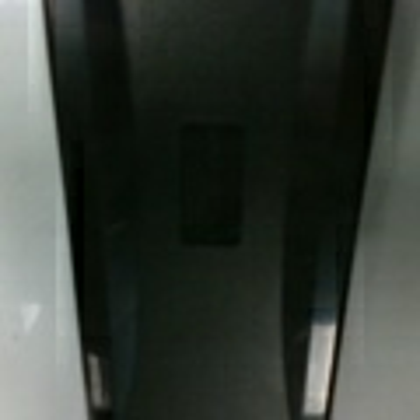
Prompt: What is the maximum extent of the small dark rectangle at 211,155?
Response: about 2.0 cm

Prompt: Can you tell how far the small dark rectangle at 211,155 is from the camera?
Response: about 8.1 cm

